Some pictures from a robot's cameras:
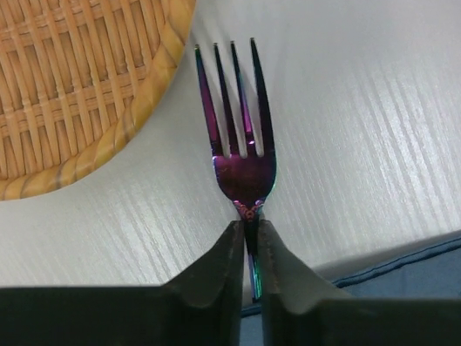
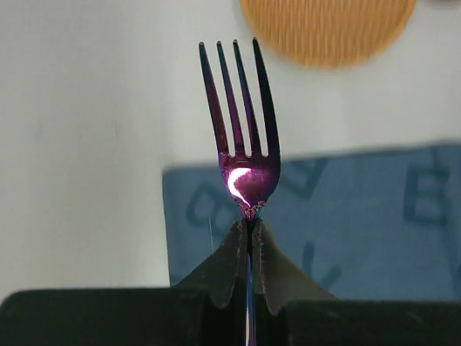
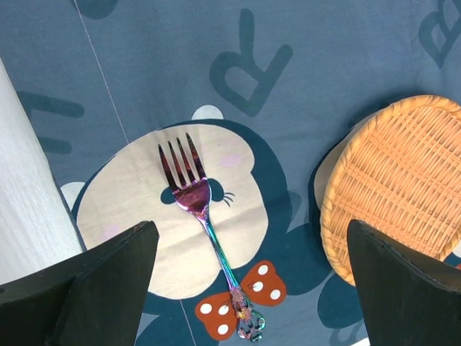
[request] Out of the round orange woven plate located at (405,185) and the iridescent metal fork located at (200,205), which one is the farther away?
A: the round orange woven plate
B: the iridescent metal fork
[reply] A: the round orange woven plate
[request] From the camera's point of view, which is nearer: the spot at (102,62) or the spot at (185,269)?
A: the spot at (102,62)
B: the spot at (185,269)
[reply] A: the spot at (102,62)
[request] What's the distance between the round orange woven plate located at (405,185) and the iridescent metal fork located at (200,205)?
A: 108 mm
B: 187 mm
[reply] B: 187 mm
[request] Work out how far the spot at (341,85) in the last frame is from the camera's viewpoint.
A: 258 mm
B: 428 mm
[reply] A: 258 mm
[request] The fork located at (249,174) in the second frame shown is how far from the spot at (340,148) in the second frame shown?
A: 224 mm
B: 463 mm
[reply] A: 224 mm
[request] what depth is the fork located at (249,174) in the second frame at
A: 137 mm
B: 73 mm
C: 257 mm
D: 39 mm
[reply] A: 137 mm
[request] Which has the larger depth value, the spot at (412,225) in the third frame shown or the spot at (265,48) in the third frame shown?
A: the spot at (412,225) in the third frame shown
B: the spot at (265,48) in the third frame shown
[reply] A: the spot at (412,225) in the third frame shown
